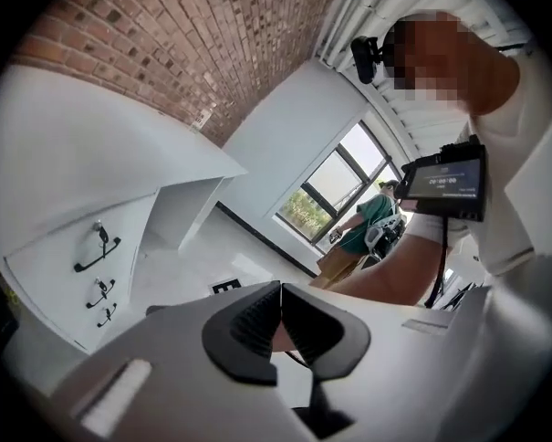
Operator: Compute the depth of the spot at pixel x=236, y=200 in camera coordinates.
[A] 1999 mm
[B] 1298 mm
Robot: A
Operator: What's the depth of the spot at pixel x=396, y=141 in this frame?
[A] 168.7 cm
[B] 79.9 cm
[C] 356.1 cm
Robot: A
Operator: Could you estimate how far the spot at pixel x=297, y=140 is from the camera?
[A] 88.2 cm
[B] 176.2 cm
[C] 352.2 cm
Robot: B
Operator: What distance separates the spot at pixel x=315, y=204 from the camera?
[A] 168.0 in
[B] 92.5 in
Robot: B
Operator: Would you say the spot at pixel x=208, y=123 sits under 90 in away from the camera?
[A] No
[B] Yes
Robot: B
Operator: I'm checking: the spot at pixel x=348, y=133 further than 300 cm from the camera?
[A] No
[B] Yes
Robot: A
